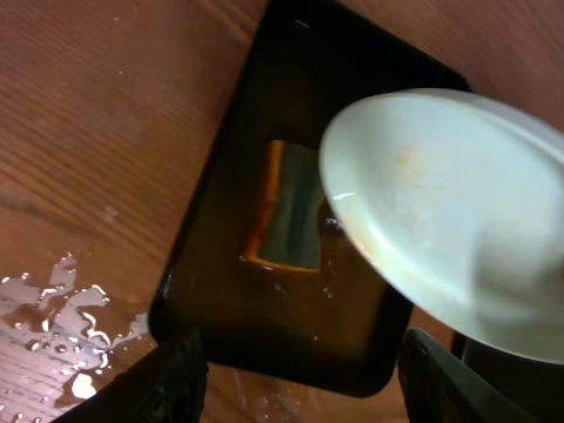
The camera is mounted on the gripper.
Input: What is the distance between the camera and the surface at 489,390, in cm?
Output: 6.1
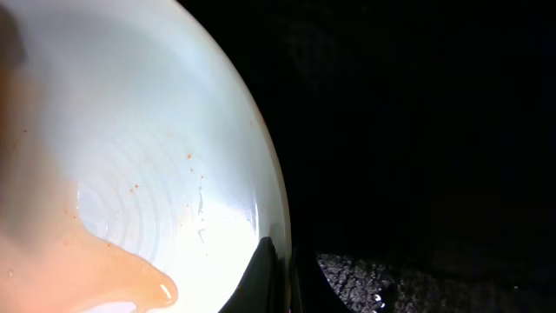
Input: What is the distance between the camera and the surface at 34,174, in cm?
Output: 11.3
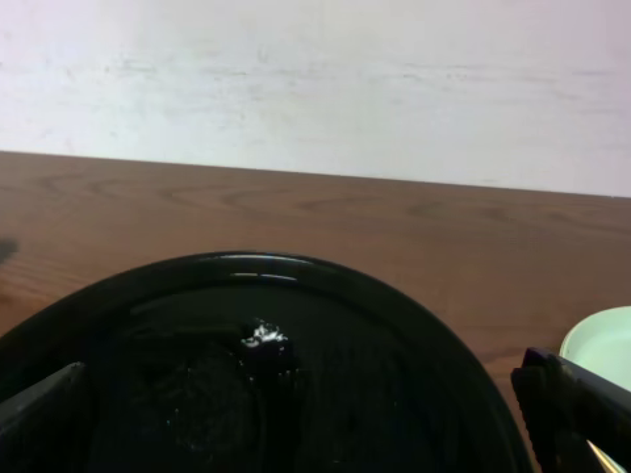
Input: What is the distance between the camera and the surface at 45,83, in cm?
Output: 63.1
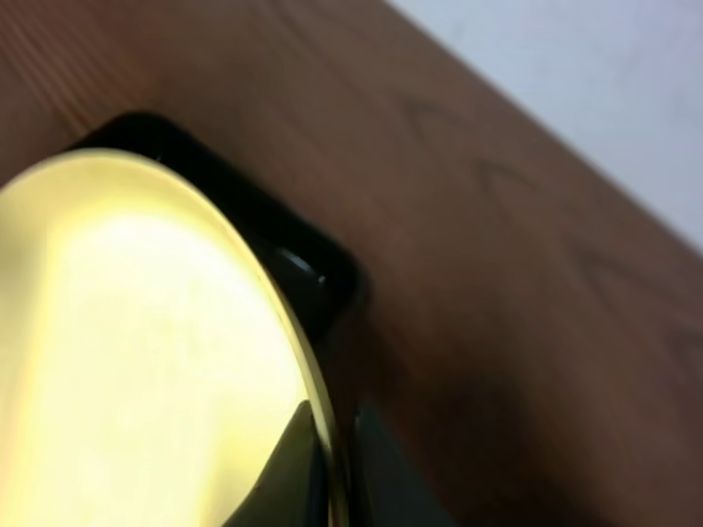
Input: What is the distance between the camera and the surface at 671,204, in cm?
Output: 42.2
